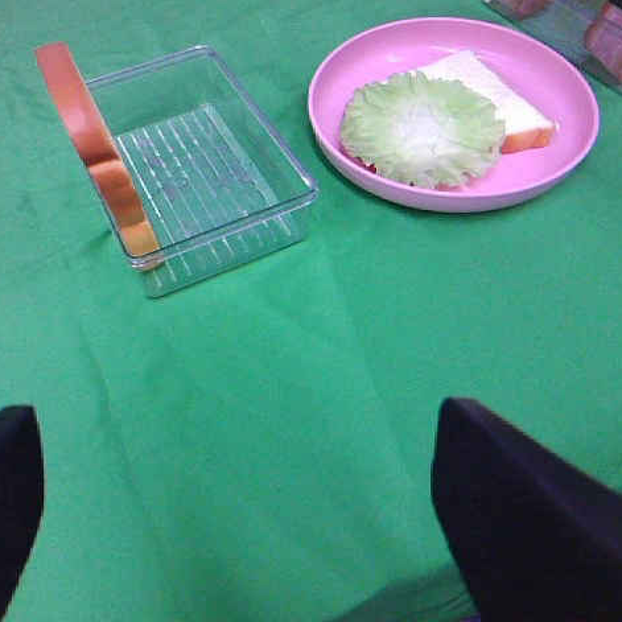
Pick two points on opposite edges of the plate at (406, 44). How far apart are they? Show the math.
Actual size ≈ 20.8 cm
Edge pixels: (309, 114), (598, 114)
Size in the image = 598 − 309 = 289 px
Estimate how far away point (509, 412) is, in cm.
37.3
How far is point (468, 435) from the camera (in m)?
0.105
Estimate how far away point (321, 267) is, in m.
0.444
